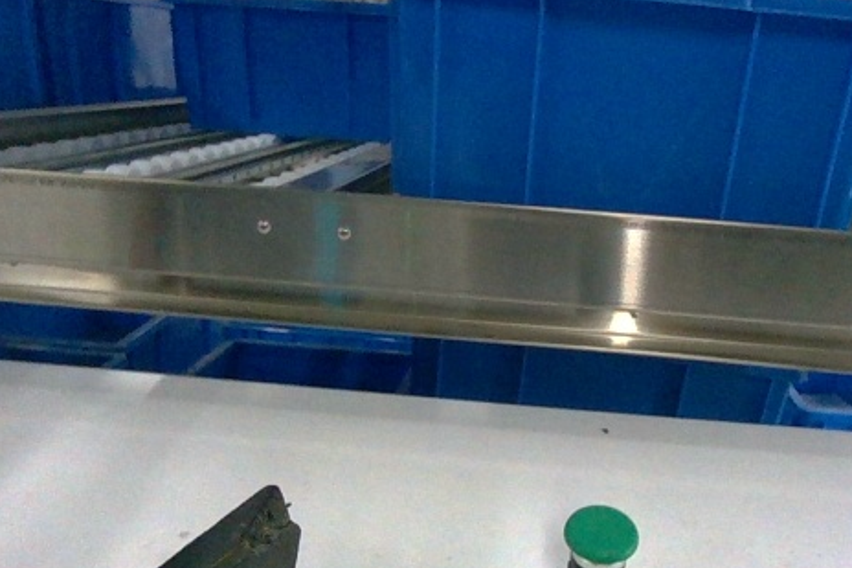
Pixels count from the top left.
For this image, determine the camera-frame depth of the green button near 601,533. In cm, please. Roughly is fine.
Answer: approx. 37 cm
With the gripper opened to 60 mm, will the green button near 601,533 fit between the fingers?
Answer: yep
